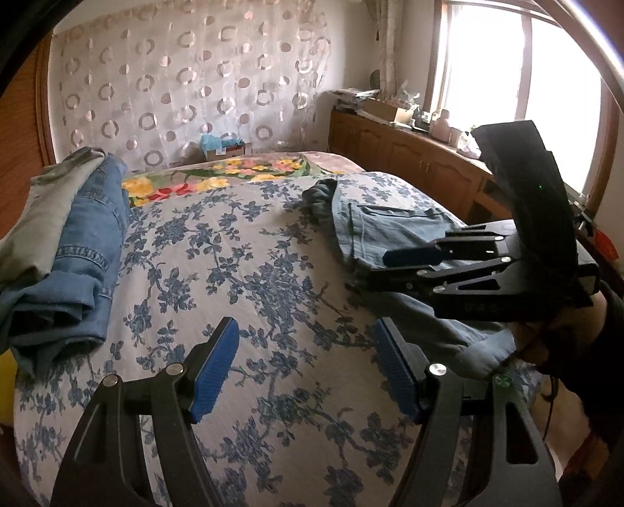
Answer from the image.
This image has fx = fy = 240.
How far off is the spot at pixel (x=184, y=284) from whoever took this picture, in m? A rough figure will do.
0.2 m
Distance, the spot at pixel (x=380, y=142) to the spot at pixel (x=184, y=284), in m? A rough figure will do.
1.7 m
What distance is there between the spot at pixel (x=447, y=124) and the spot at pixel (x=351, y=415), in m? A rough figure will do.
1.8 m
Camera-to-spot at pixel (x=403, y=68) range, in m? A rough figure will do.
1.4 m
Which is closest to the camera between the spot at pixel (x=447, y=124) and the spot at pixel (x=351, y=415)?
The spot at pixel (x=351, y=415)
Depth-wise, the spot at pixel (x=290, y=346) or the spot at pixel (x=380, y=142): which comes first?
The spot at pixel (x=290, y=346)
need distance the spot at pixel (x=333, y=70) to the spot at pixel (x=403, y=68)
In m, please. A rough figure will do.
0.6 m
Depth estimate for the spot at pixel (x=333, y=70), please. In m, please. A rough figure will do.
1.6 m
